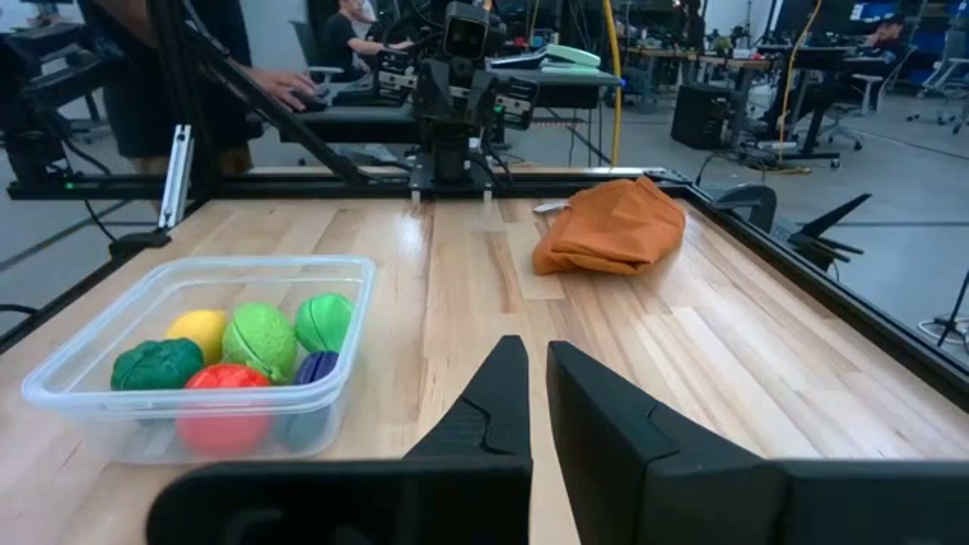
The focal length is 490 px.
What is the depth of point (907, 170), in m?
4.027
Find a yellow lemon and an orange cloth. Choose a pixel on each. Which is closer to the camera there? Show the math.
Yellow lemon: at (200, 324), depth ≈ 35.5 cm
Orange cloth: at (616, 229), depth ≈ 58.0 cm
Compare the depths: 35.5 < 58.0
Answer: yellow lemon
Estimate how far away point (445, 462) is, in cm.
3.6
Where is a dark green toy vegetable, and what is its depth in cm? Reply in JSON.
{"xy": [156, 365], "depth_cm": 29.9}
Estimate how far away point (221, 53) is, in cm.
65.2
